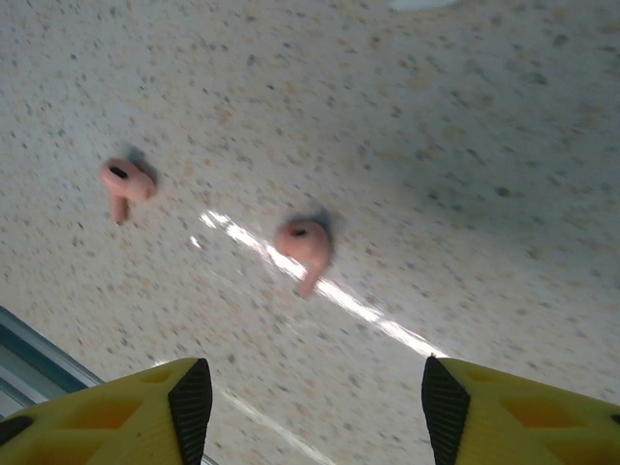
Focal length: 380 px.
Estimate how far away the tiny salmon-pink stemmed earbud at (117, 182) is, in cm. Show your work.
Physical size ≈ 1.9 cm
Edges: (102, 164), (133, 200)
Apparent size = √((133 - 102)² + (200 - 164)²) = 48 px
Distance from the camera = focal length · physical size / apparent size = 380 · 1.9 / 48 = 15.0 cm
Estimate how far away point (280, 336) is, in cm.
16.8
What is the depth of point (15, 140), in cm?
18.6
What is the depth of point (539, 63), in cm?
11.8
